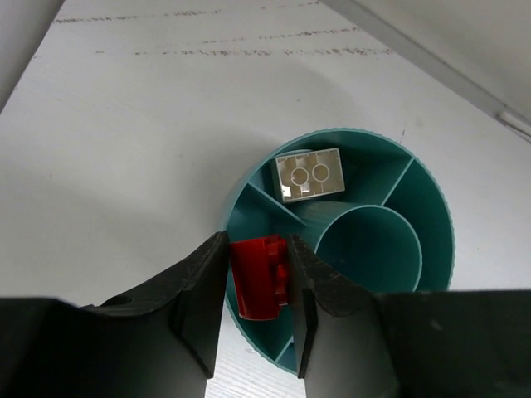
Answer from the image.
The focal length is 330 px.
Which is nearer to bumping into the bottom border of the picture: the pale lilac brick near (x=310, y=174) or the glossy red brick near (x=256, y=286)?
Answer:
The glossy red brick
Does reaching the pale lilac brick near (x=310, y=174) with the camera take a longer move than reaching the glossy red brick near (x=256, y=286)?
Answer:
Yes
